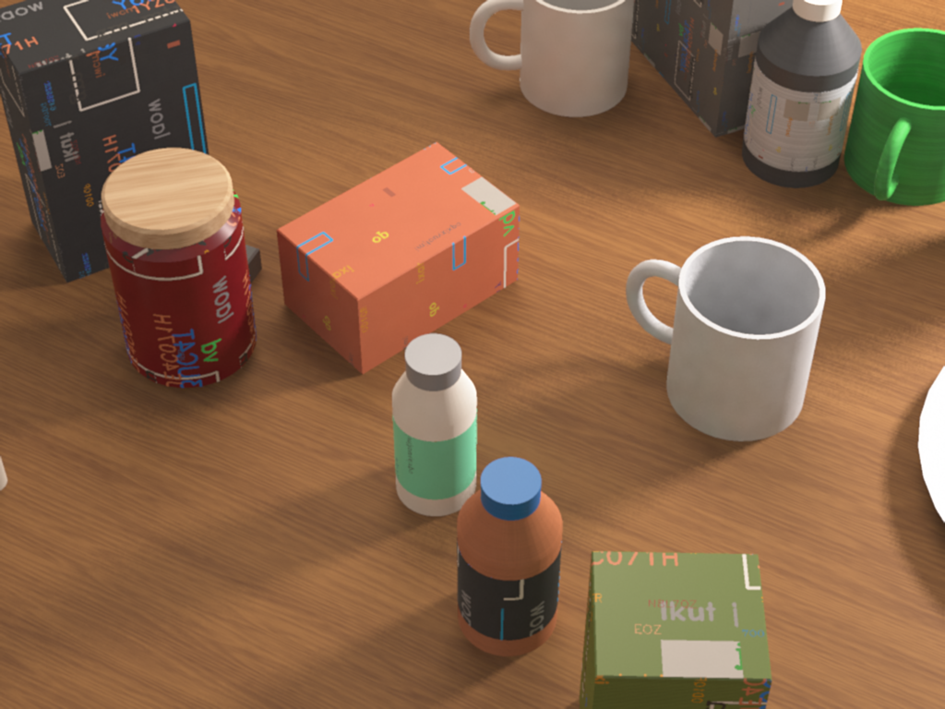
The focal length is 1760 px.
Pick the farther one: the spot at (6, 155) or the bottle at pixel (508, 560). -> the spot at (6, 155)
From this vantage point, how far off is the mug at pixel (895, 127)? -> 1.12 m
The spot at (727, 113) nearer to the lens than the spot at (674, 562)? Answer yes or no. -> no
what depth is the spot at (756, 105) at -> 1.16 m
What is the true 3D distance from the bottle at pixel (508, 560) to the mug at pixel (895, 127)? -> 0.43 m
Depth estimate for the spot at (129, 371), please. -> 1.07 m
